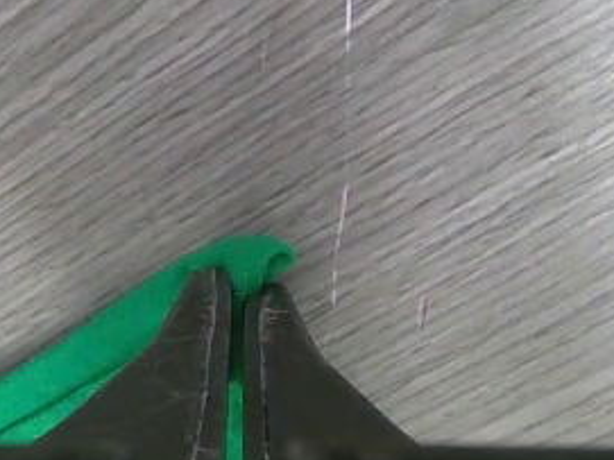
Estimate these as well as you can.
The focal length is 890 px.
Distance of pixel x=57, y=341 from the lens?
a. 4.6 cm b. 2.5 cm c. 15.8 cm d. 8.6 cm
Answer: c.
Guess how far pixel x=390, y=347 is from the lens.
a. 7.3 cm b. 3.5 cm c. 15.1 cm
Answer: c.
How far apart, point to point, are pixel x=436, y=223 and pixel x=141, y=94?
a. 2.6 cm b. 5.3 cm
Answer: b.
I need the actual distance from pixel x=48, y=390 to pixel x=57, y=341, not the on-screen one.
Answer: 0.9 cm.
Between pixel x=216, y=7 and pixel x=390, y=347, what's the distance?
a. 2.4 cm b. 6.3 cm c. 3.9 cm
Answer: b.
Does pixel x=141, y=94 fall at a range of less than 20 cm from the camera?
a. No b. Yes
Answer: b.
